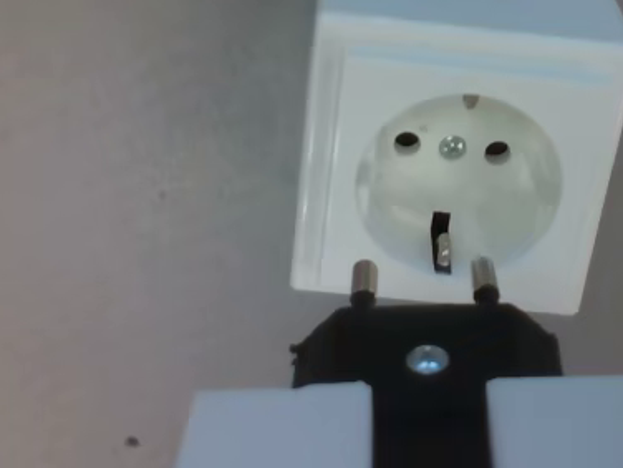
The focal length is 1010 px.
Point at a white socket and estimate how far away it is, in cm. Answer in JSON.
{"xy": [473, 80], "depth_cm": 18.4}
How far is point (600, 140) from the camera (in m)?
0.192
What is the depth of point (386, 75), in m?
0.183
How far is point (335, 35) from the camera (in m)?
0.182
